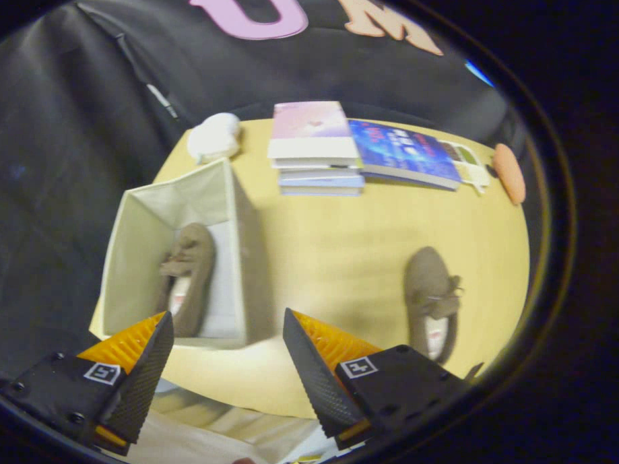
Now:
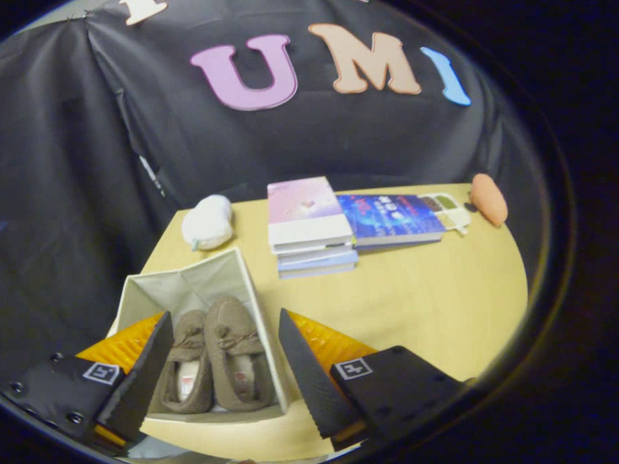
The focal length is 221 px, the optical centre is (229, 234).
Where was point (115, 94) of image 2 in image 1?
[115, 38]
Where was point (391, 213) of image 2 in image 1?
[404, 147]
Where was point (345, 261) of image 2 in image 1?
[350, 185]
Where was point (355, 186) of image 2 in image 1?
[370, 117]
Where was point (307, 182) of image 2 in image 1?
[318, 104]
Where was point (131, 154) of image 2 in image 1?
[137, 84]
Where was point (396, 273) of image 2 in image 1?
[402, 208]
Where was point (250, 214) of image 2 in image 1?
[258, 131]
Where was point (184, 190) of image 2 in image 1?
[195, 110]
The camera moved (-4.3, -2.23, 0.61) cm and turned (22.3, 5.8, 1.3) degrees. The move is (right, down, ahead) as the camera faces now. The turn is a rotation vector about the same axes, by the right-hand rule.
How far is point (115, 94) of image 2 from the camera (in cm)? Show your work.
In image 1: (115, 38)
Lens distortion: too large to triangulate
Depth by eye ≈ 59.1 cm
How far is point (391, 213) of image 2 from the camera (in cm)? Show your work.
In image 1: (404, 147)
Lens distortion: too large to triangulate
Depth by eye ≈ 40.4 cm
